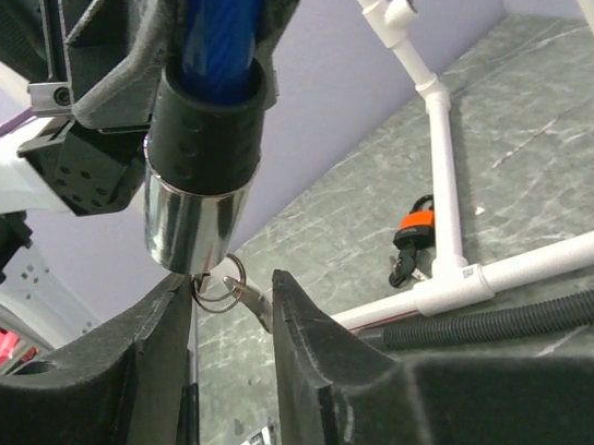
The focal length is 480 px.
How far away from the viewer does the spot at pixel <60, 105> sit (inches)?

5.6in or so.

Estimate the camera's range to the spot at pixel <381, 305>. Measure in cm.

Roughly 49.6cm from the viewpoint.

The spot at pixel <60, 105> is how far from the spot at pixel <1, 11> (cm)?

About 10.2cm apart.

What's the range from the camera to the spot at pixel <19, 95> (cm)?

It's 39.1cm away.

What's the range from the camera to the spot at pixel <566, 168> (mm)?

The depth is 503mm.

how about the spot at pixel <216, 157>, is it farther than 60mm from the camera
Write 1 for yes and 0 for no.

1

